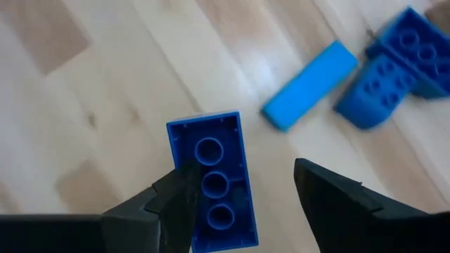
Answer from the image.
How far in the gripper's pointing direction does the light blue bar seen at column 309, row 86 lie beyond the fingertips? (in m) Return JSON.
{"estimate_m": 0.071}
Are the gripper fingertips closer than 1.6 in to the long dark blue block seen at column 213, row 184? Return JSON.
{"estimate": true}
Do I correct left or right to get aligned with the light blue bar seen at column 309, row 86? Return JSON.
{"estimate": "right"}
